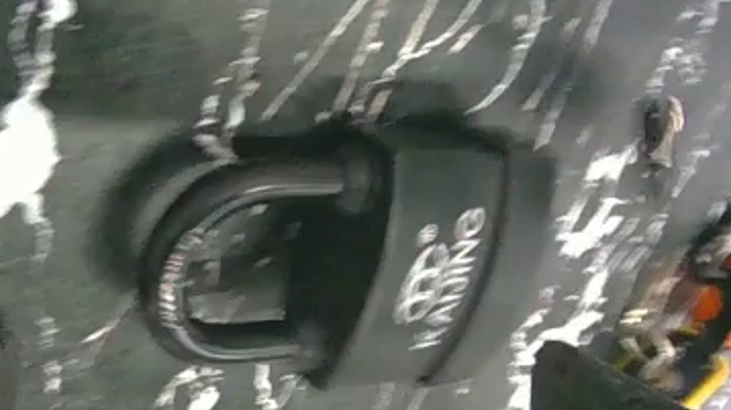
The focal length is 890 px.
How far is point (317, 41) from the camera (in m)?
0.15
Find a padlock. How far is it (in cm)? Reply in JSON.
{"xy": [413, 200], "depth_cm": 16.0}
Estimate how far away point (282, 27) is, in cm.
14.7
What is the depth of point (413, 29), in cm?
16.7
